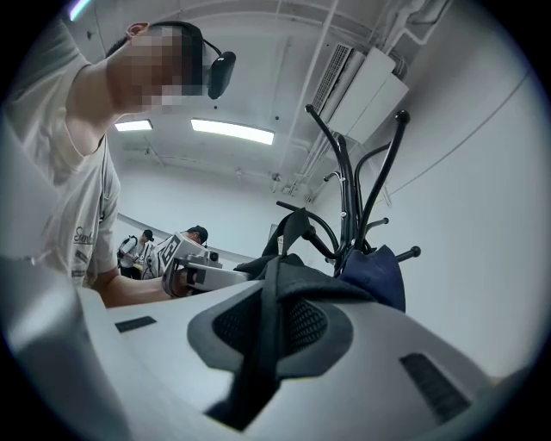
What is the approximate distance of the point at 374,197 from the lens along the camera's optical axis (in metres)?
0.18

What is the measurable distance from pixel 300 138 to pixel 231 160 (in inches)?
58.10

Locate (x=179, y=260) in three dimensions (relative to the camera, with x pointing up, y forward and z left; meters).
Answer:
(-0.071, 0.185, 0.162)

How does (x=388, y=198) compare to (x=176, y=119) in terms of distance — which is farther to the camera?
(x=176, y=119)

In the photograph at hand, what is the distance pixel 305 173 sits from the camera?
7.445 ft

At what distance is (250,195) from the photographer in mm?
2738

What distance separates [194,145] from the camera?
221.5cm

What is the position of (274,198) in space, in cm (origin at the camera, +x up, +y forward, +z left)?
(43.2, 281.4, 3.5)

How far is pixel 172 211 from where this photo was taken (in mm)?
2299

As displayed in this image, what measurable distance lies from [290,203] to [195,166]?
2332mm

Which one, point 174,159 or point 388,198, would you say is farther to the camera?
point 174,159

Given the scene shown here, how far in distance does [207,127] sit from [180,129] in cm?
116.4

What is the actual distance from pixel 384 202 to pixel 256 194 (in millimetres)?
2294

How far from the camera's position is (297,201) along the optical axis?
2.89 meters

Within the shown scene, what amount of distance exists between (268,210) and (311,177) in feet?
3.56

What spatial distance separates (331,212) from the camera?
6.960 feet

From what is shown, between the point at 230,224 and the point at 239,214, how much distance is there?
28.0 cm

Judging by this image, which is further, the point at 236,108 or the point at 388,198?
the point at 236,108

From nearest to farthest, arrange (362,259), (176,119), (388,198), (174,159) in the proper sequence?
1. (362,259)
2. (388,198)
3. (176,119)
4. (174,159)

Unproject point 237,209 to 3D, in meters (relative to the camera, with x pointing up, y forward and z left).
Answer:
(0.175, 2.584, 0.785)

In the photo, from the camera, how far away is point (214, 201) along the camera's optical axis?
2545 mm

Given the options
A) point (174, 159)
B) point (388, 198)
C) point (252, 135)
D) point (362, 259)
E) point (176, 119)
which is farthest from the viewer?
point (174, 159)

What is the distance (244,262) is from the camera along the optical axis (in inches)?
91.56
